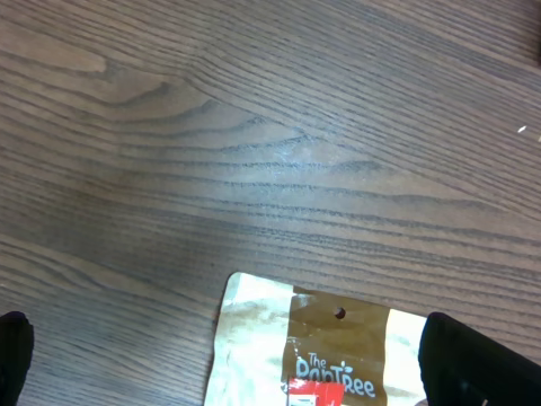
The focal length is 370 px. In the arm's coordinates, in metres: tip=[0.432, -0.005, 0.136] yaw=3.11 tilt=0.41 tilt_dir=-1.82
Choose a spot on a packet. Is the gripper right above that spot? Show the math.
Packet: at (295, 333)
Going straight down, the gripper lands at: (199, 242)
Offset right in the image ≈ 0.065 m
Offset up in the image ≈ -0.062 m
Image right, in the arm's axes = (cos(yaw), sin(yaw)) = (cos(3.11), sin(3.11)) = (-1.000, 0.032)
Image up, in the arm's axes = (-sin(yaw), cos(yaw)) = (-0.032, -1.000)
Move = offset right × image right + offset up × image up = 0.065 × (-1.000, 0.032) + (-0.062) × (-0.032, -1.000) = (-0.063, 0.064) m
Target = tip + move = (0.432, -0.005) + (-0.063, 0.064) = (0.369, 0.059) m
Length of the move = √((-0.063)² + 0.064²) = 0.090 m
Lined up (within 0.02 m)? 0.090 ≥ 0.02, so no
